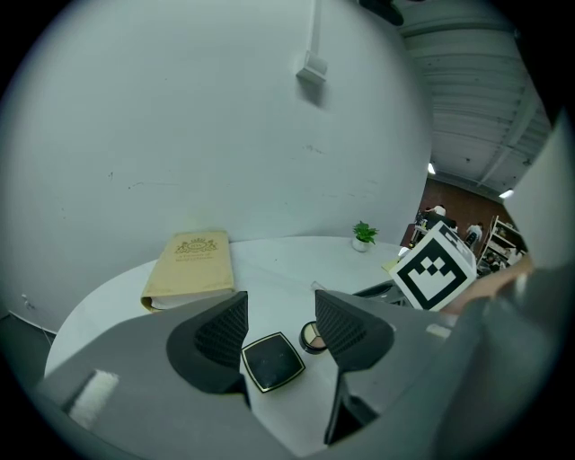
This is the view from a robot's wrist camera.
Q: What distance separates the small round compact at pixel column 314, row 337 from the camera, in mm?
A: 168 mm or so.
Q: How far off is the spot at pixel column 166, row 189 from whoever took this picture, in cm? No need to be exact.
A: 28 cm from the camera.
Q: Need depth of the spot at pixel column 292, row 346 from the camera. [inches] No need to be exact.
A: Roughly 6 in.
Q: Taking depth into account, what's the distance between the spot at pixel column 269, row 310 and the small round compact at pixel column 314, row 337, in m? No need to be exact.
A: About 0.09 m apart.
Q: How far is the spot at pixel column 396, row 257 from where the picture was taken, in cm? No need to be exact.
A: I'd say 44 cm.
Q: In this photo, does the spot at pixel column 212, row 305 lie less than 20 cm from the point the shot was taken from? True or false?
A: True.
